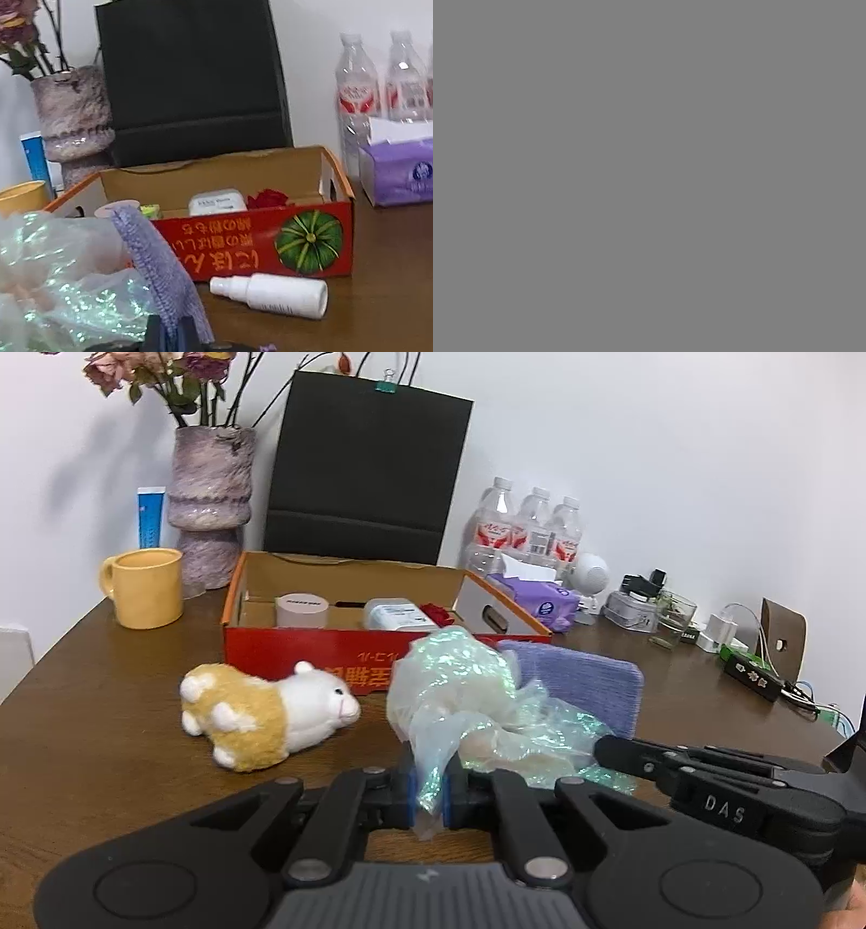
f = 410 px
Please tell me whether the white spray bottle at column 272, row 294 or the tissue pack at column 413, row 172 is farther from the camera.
the tissue pack
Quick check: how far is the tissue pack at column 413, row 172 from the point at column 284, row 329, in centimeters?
roughly 29.4 cm
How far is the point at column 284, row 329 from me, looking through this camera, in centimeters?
roughly 28.6 cm
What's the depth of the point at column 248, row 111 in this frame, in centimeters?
roughly 54.8 cm
